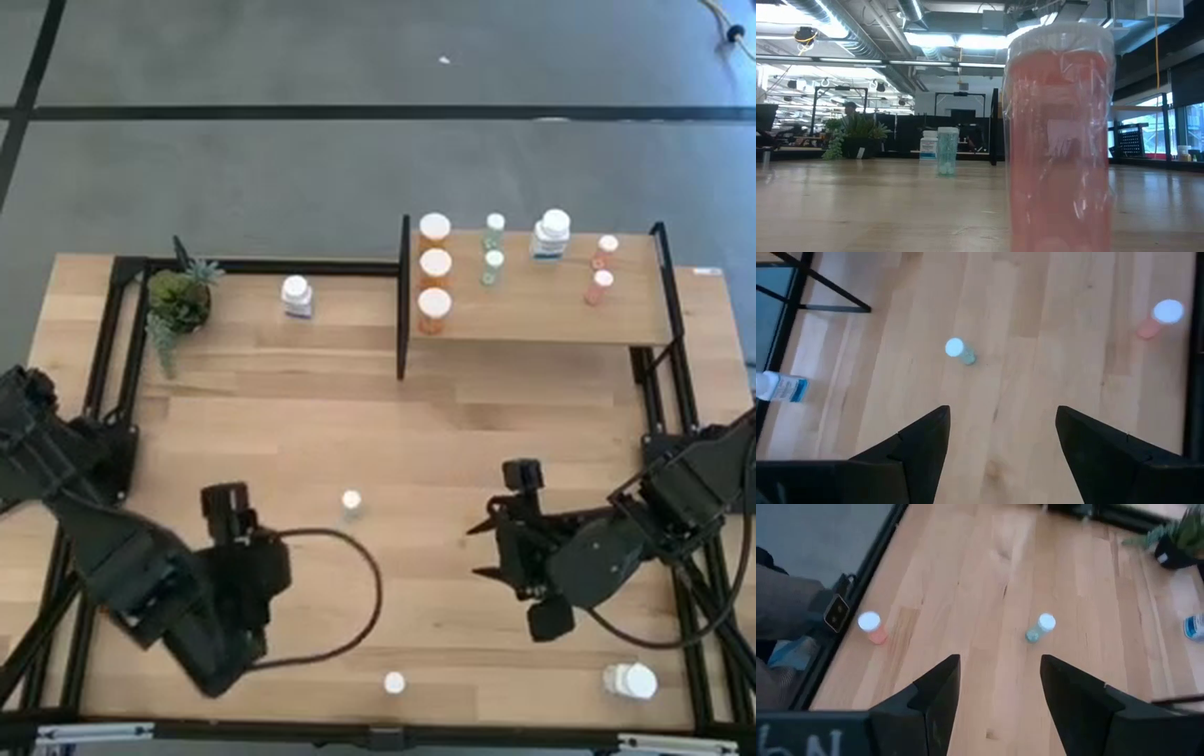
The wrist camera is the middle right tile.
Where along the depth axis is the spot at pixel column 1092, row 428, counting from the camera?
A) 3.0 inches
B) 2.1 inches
A
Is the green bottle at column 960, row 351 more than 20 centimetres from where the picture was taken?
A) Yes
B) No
A
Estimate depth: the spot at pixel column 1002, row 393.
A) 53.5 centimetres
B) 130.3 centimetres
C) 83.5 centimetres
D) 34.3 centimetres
D
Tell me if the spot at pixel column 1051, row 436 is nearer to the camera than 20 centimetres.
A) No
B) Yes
A
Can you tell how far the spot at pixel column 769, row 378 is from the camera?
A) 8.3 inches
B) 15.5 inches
B
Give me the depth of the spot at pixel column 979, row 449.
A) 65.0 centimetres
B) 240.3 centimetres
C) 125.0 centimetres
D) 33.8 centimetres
D
